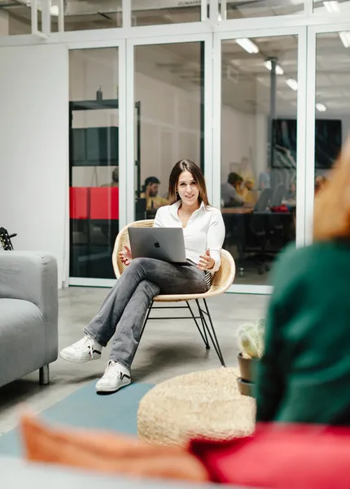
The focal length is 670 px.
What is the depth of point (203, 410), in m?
2.07
